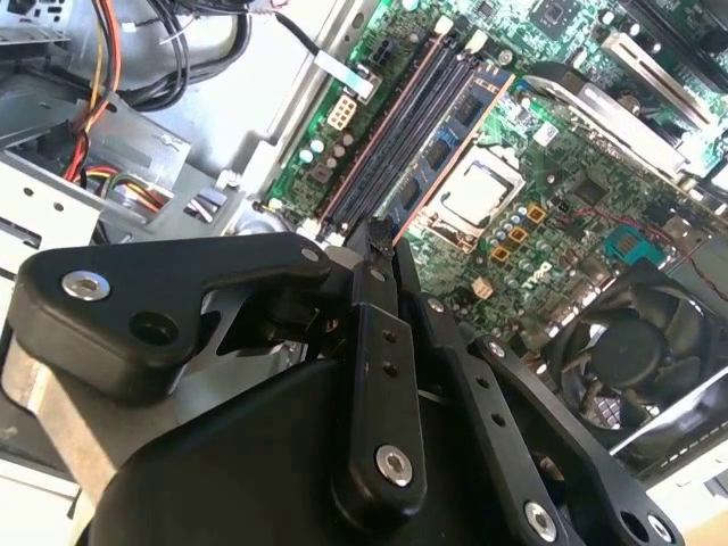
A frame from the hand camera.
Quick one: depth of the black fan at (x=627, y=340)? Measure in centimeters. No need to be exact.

approximately 26 cm

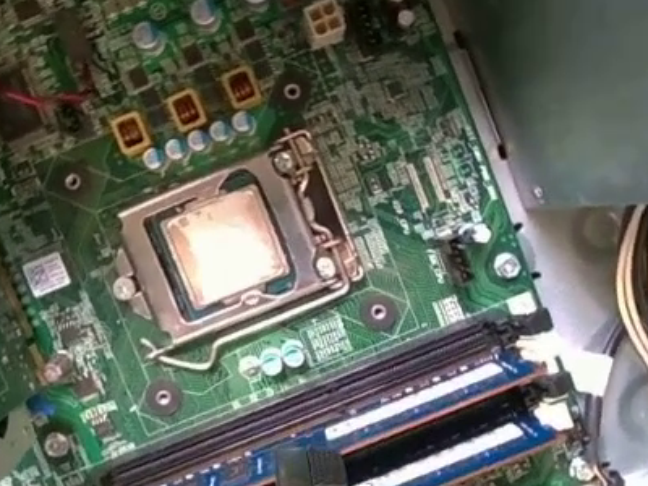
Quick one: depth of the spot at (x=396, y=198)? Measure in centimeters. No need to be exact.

approximately 21 cm

